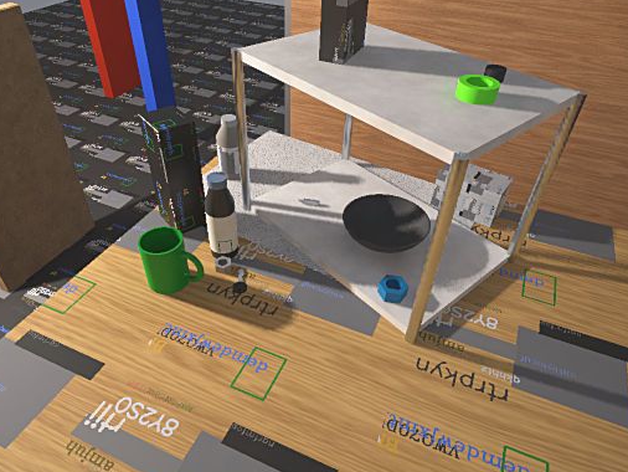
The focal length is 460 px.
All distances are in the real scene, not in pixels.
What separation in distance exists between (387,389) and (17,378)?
479 mm

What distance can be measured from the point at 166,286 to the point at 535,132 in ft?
3.079

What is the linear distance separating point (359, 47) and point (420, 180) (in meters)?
0.360

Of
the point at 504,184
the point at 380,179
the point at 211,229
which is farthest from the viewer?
the point at 380,179

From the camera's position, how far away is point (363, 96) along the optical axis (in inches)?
22.83

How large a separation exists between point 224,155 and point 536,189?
0.565 metres

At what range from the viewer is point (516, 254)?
78.3 cm

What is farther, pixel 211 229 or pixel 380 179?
pixel 380 179

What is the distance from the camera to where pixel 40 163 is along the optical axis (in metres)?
1.791

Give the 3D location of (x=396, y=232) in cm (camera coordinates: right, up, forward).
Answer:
(14.4, 0.5, 81.7)

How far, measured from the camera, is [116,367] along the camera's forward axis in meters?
0.606

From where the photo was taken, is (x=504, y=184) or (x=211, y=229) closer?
(x=211, y=229)

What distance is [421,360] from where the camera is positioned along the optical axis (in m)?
0.636

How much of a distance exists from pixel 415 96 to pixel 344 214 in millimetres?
260

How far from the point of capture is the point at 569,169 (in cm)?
116.2

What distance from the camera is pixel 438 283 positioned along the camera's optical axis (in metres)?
0.729

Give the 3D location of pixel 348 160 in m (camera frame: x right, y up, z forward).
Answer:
(0.073, 0.162, 1.008)

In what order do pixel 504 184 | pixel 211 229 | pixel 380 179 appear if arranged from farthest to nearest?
1. pixel 380 179
2. pixel 504 184
3. pixel 211 229

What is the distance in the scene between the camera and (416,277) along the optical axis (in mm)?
738

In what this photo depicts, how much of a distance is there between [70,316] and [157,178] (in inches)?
10.25

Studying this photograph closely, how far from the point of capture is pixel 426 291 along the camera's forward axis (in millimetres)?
588

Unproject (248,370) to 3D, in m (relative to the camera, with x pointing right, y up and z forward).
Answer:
(-0.087, -0.179, 0.611)
